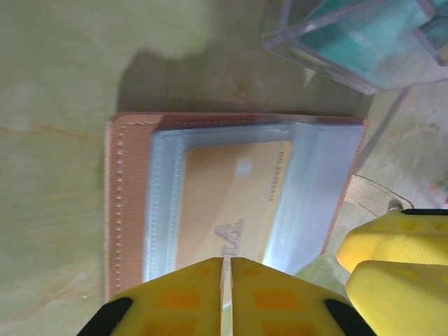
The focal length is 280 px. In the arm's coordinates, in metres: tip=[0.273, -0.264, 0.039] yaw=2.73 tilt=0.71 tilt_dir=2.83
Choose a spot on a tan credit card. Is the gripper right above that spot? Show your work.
Tan credit card: pixel (224, 204)
Where the gripper would land: (199, 230)
Offset right in the picture: about 0.012 m
Offset up in the picture: about 0.007 m
Picture right, in the arm's axes = (cos(yaw), sin(yaw)) = (cos(2.73), sin(2.73)) = (-0.916, 0.400)
Picture up, in the arm's axes = (-sin(yaw), cos(yaw)) = (-0.400, -0.916)
Move = offset right * picture right + offset up * picture up = 0.012 * (-0.916, 0.400) + 0.007 * (-0.400, -0.916) = (-0.014, -0.002) m
New position = tip + move = (0.273, -0.264) + (-0.014, -0.002) = (0.259, -0.266) m
Length of the move = sqrt((-0.014)^2 + (-0.002)^2) = 0.014 m
Lined up (within 0.02 m)? 0.014 < 0.02, so yes
